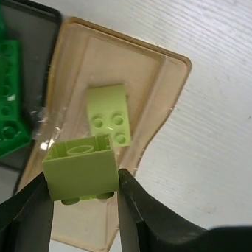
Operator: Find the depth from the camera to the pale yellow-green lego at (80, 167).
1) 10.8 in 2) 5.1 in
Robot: 2) 5.1 in
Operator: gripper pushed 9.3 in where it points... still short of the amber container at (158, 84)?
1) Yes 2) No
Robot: 2) No
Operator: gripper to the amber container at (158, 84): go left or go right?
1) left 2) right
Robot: 2) right
